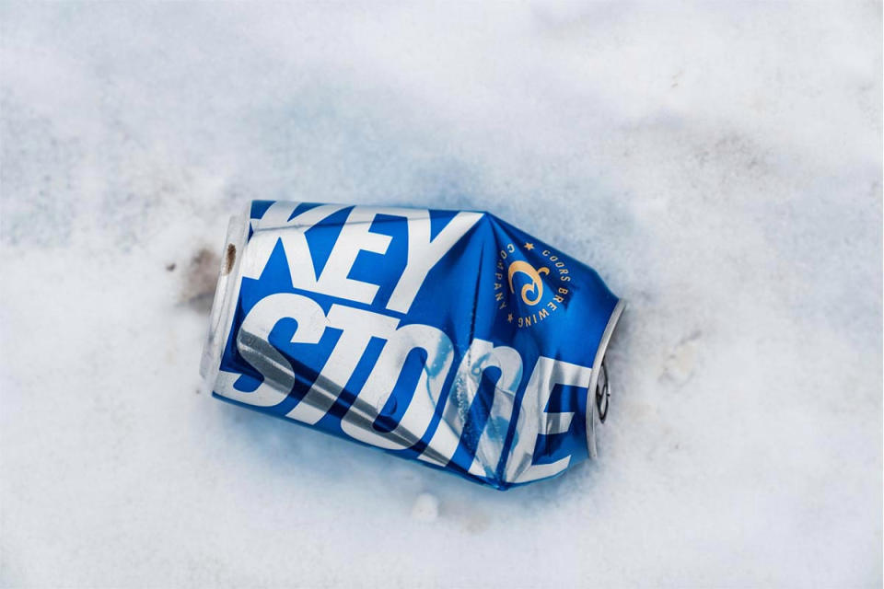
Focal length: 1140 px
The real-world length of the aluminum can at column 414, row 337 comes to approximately 0.113 m.
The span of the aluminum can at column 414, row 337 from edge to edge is 0.070 m.
